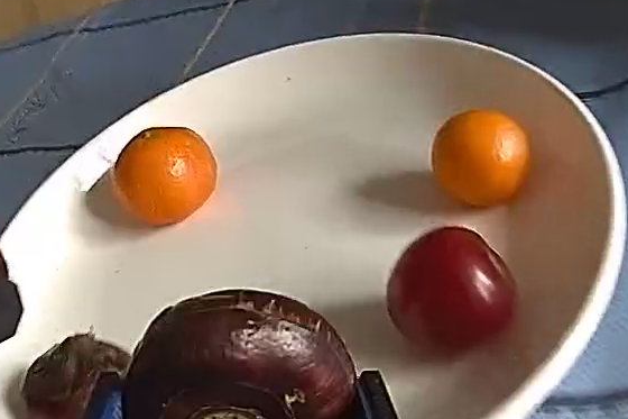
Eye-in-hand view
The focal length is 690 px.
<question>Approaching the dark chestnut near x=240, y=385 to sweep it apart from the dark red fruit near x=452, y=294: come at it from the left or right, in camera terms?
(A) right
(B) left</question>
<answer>A</answer>
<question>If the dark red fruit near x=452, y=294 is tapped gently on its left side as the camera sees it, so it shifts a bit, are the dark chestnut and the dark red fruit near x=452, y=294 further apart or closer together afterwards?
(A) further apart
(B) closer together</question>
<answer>A</answer>
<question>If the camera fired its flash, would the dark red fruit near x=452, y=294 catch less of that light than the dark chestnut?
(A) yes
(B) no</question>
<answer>A</answer>
